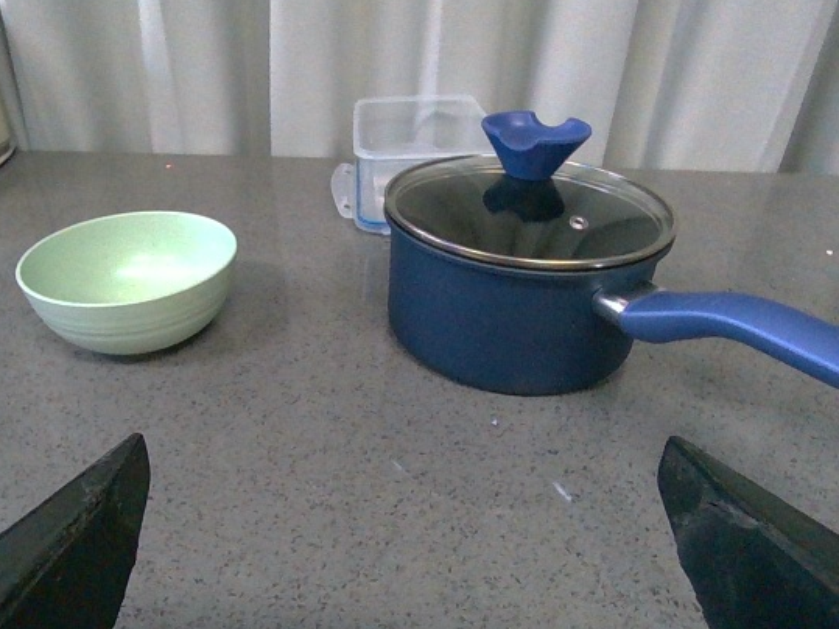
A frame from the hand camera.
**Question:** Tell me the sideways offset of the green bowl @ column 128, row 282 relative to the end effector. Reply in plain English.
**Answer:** Approximately 6.2 inches to the left.

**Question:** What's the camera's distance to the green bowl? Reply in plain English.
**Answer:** Depth: 17.0 inches.

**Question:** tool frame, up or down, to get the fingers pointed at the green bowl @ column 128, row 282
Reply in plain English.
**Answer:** You'd move down.

